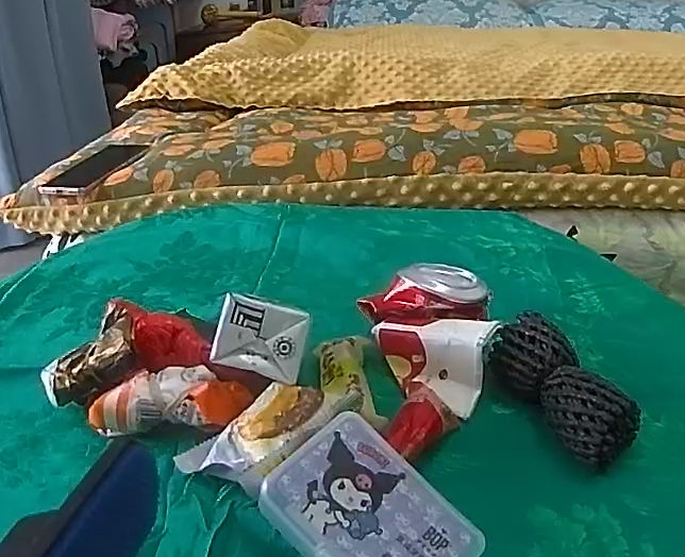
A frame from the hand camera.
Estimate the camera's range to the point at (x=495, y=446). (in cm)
roughly 37 cm

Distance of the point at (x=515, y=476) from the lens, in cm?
roughly 35 cm

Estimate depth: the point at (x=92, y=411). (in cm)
roughly 38 cm

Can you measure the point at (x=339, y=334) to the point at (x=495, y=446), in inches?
roughly 6 in

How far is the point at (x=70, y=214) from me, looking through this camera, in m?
roughly 0.74 m

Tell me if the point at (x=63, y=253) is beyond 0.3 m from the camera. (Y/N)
Y

